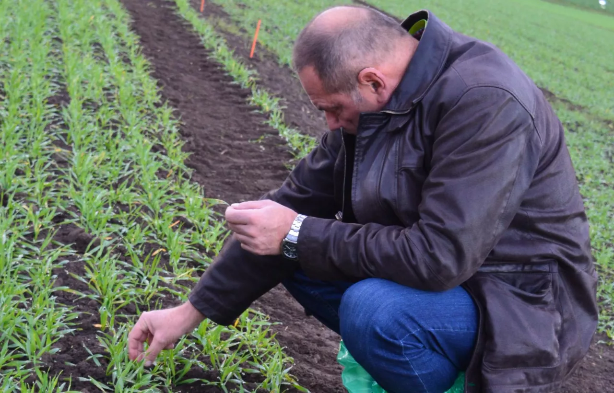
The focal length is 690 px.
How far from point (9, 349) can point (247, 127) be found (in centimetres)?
351

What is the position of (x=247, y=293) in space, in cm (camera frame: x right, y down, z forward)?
(-20, 33, 234)

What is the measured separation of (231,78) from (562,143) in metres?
5.11

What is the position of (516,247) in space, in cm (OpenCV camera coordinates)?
(60, 15, 199)

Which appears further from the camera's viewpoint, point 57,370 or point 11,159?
point 11,159

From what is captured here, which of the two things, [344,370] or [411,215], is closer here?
[411,215]

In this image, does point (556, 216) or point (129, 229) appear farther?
point (129, 229)

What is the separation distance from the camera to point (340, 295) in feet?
7.73

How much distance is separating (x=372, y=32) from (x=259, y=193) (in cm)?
243

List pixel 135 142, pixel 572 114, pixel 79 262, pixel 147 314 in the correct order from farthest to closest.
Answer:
pixel 572 114, pixel 135 142, pixel 79 262, pixel 147 314

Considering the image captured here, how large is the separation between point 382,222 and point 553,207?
0.50 meters

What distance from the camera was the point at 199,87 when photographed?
21.2ft

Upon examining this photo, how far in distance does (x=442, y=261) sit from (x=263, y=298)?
59.0 inches

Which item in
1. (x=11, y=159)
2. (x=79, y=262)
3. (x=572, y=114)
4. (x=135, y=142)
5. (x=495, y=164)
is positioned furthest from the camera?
(x=572, y=114)

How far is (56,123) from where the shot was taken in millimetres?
4375

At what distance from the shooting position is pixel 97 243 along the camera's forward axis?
10.2ft

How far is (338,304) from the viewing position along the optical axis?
93.0 inches

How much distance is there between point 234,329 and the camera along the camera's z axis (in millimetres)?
2656

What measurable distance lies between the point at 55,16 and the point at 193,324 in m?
6.05

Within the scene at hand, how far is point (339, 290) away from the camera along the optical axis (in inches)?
92.6

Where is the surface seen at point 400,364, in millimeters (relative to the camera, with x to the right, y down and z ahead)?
(270, 485, 1996)

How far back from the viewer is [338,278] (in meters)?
2.08

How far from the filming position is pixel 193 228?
362 centimetres
